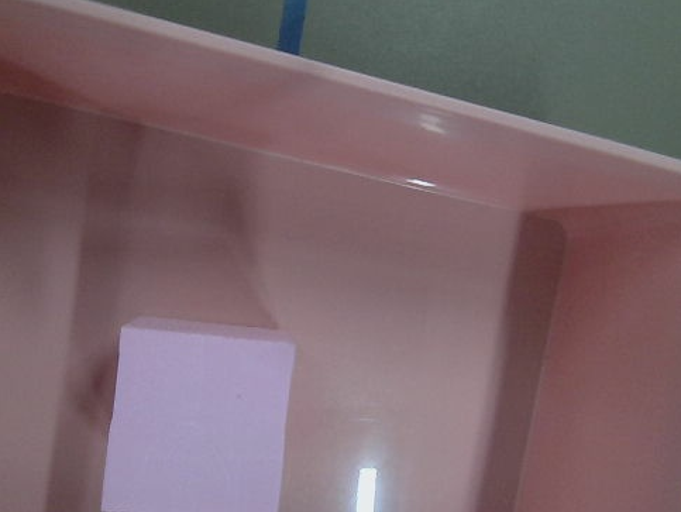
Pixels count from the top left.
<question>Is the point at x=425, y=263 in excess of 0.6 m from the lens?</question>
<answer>no</answer>
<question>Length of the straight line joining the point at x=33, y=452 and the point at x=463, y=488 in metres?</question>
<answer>0.197</answer>
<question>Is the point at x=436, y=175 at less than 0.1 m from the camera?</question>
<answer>no</answer>
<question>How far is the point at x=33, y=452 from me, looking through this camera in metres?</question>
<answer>0.271</answer>
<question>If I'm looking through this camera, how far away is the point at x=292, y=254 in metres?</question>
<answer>0.296</answer>
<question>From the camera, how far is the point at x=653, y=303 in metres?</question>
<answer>0.269</answer>
